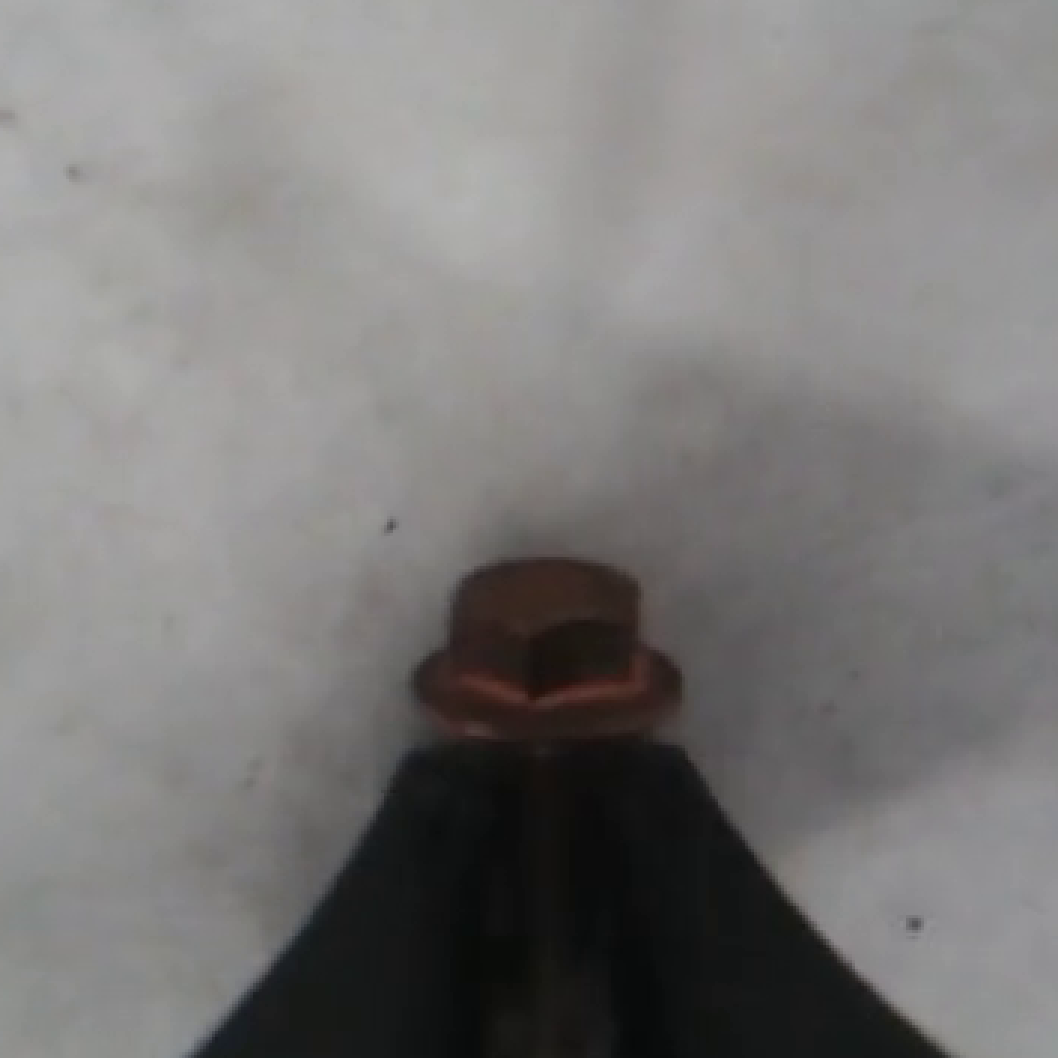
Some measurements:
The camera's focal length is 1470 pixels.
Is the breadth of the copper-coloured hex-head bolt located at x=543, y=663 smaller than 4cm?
Yes.
